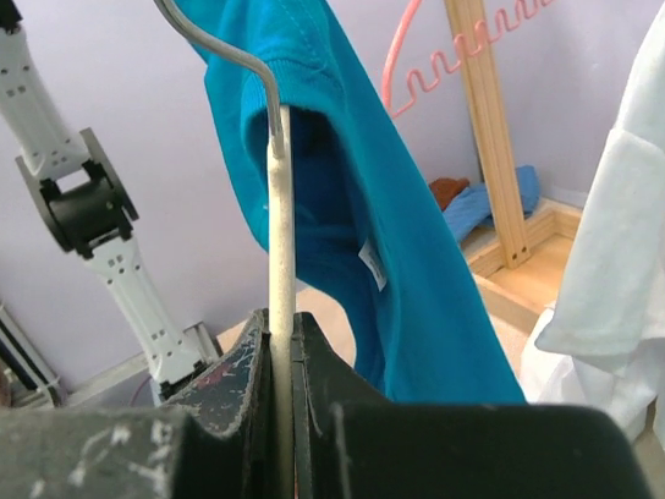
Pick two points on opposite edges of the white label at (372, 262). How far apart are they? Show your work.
True size ≈ 1.7 cm
Endpoints: (363, 246), (386, 284)
Apparent size = √((386 - 363)² + (284 - 246)²) = 44 px
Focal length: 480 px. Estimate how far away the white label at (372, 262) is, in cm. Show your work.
Distance = focal length · true size / apparent size = 480 · 1.7 / 44 = 18.5 cm
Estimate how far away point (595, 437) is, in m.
0.033
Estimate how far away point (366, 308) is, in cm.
18.8
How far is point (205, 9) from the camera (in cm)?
19.0
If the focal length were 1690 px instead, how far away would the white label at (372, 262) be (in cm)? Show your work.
Distance = focal length · true size / apparent size = 1690 · 1.7 / 44 = 65.3 cm
